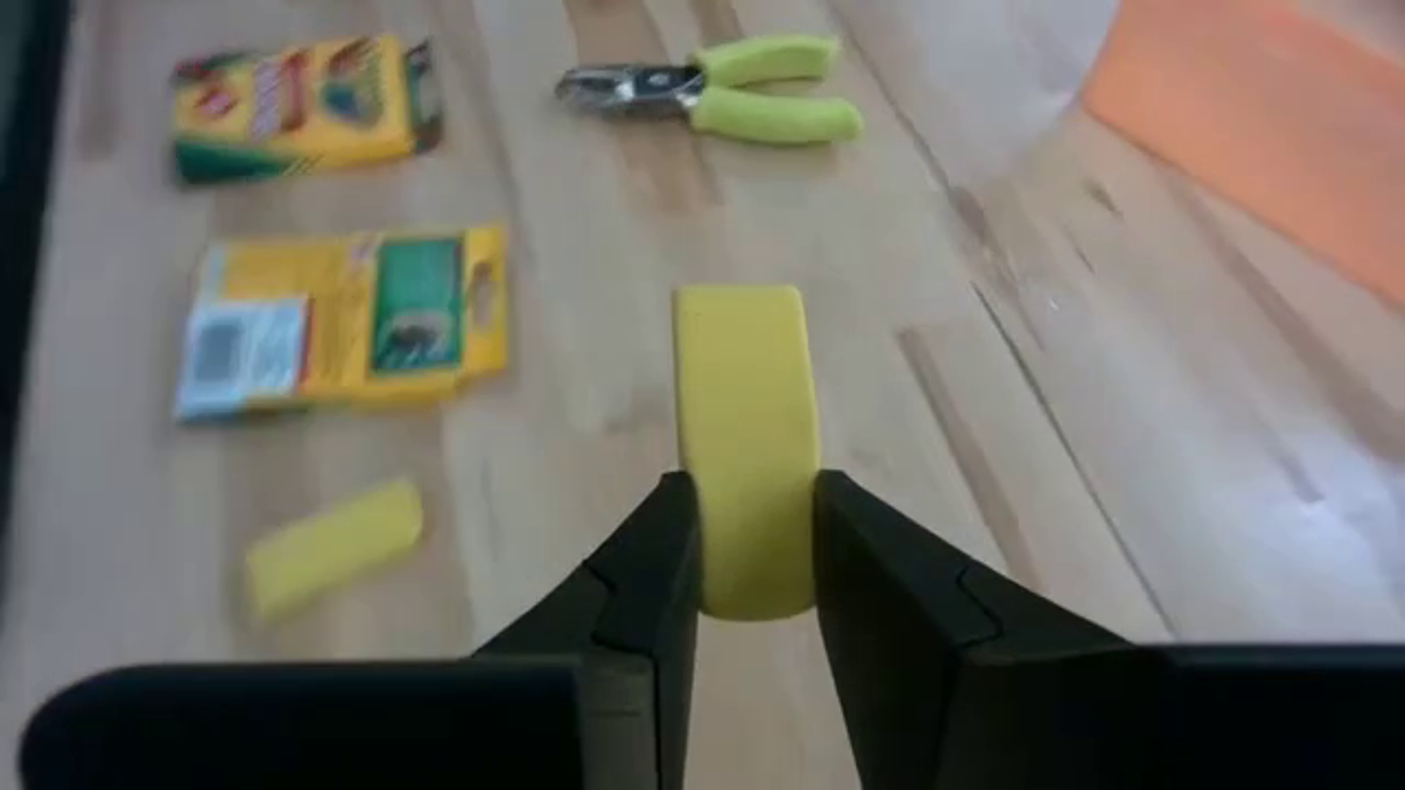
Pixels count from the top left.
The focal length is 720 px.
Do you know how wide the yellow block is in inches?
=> 0.9 inches
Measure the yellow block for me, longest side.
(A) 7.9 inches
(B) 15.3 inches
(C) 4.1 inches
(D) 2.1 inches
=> (D)
